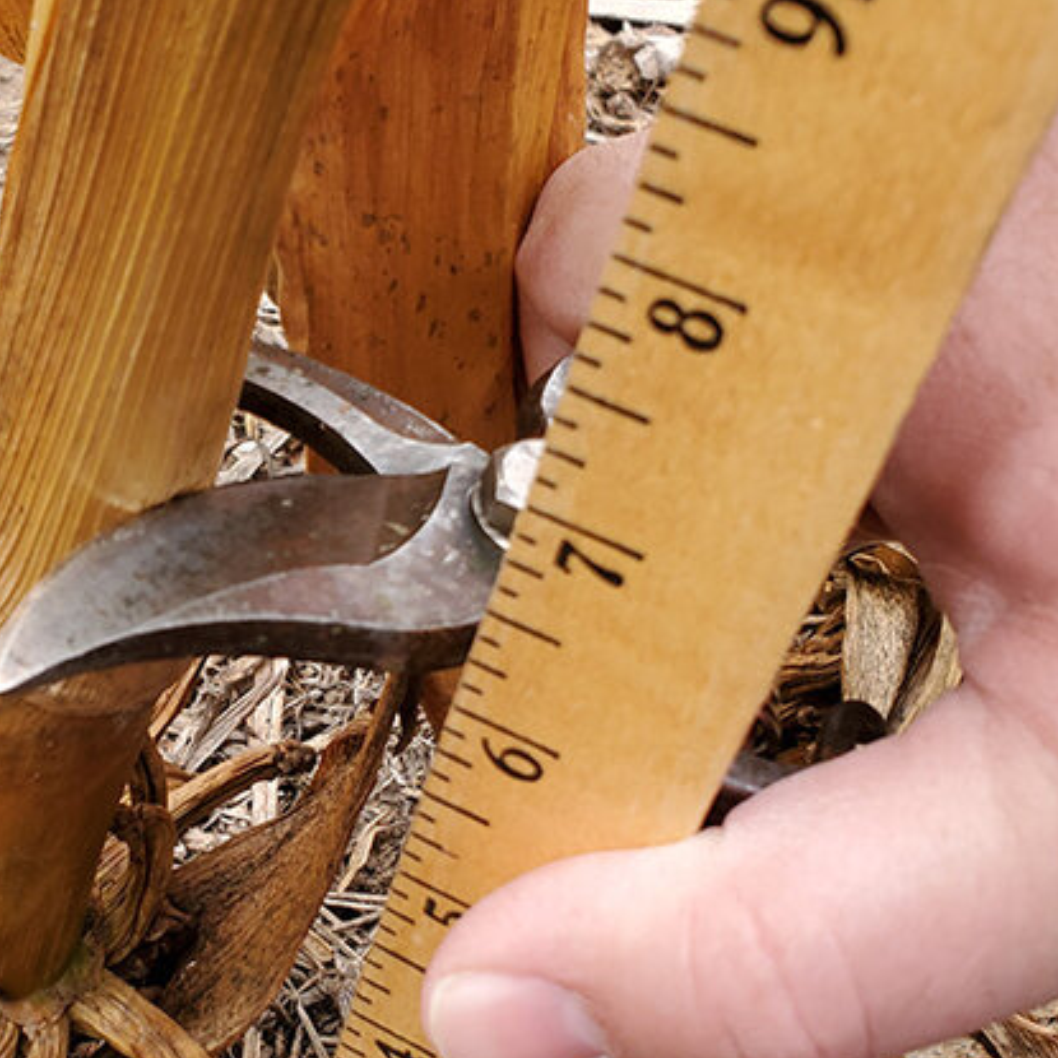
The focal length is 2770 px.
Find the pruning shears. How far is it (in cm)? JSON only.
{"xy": [317, 559], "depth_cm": 31.0}
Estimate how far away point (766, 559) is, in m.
0.29
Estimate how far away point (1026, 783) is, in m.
0.31
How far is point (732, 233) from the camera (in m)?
0.27
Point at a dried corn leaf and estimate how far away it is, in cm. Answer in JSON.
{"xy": [268, 893], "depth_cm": 40.3}
